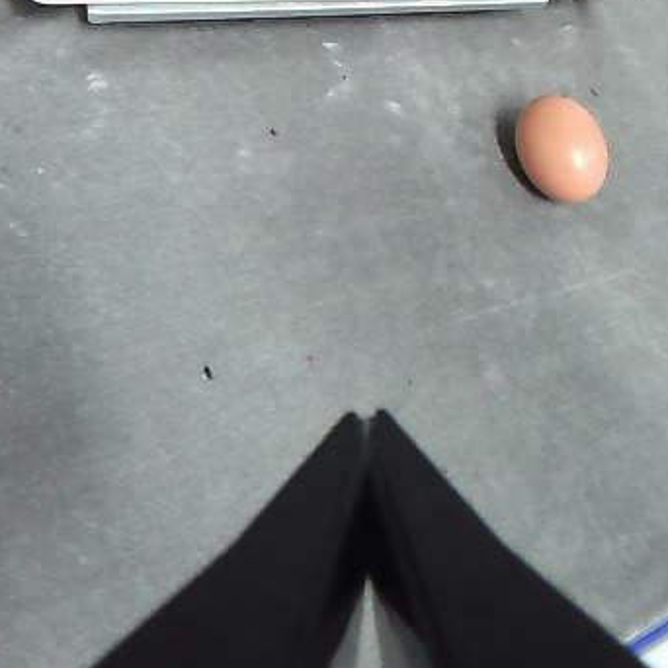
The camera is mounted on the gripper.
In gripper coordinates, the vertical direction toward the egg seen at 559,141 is down.
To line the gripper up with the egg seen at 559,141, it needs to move 96 millimeters to the right.
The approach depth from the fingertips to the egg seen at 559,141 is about 333 millimeters.
